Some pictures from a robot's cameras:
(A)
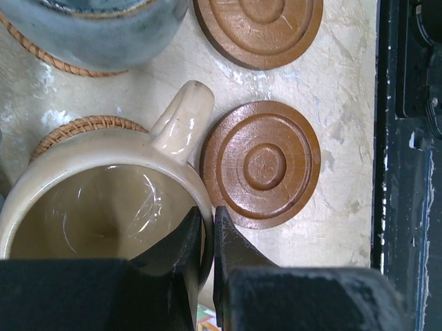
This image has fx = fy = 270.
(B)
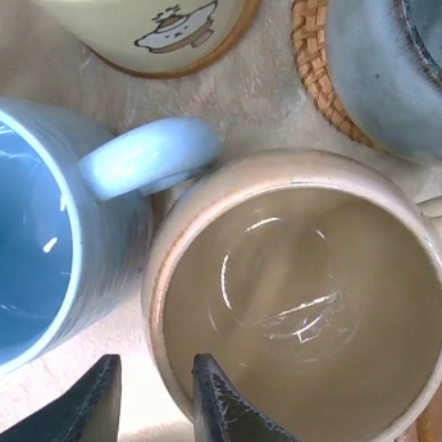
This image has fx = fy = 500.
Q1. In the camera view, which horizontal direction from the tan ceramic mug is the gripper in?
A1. Left.

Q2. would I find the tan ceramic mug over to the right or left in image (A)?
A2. Left.

